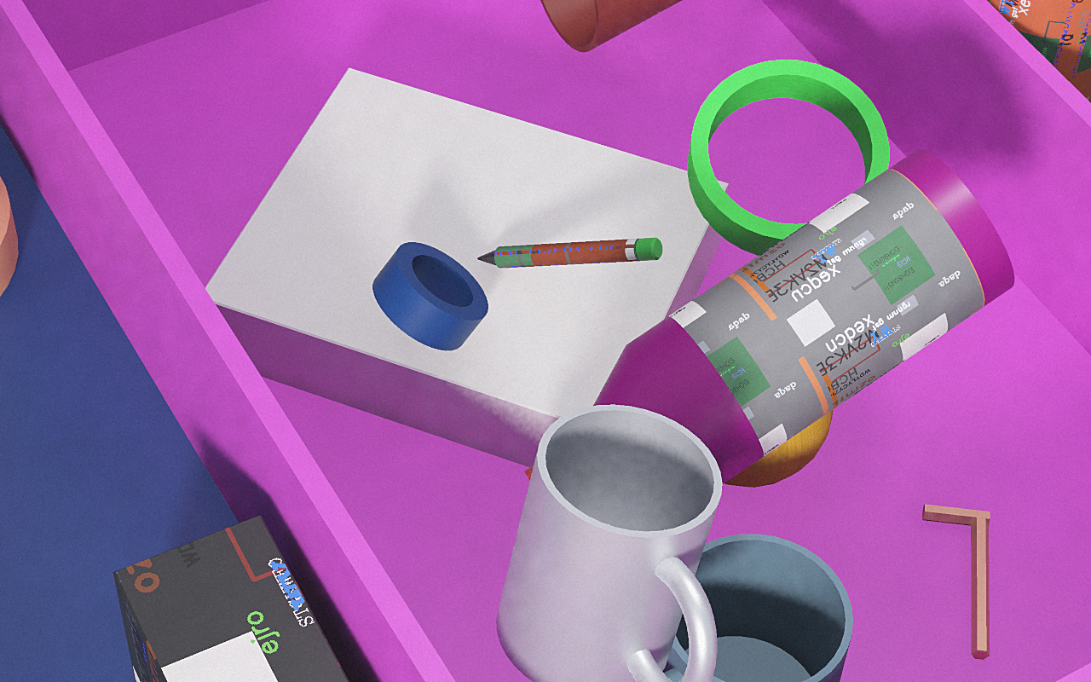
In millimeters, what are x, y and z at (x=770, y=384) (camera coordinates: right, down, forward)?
(89, 17, 901)

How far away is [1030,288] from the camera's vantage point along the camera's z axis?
3.614 feet

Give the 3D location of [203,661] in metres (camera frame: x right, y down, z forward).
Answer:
(-0.130, 0.122, 0.868)

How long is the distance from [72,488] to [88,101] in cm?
24.0

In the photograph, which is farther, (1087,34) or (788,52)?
(788,52)

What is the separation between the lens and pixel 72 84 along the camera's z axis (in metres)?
1.004

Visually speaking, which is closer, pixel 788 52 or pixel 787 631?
pixel 787 631

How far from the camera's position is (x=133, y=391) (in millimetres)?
1050

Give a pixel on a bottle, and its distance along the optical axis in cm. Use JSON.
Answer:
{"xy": [818, 314], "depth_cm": 90.2}

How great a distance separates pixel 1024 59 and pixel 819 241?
0.183 m

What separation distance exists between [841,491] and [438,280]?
20.4 cm

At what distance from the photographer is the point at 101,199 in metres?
1.002

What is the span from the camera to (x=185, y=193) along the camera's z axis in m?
1.124

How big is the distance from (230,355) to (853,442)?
0.299m

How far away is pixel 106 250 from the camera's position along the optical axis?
103.4 centimetres

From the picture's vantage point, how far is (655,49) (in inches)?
47.27

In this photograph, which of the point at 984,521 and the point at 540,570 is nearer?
the point at 540,570

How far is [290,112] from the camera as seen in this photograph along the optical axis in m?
1.162
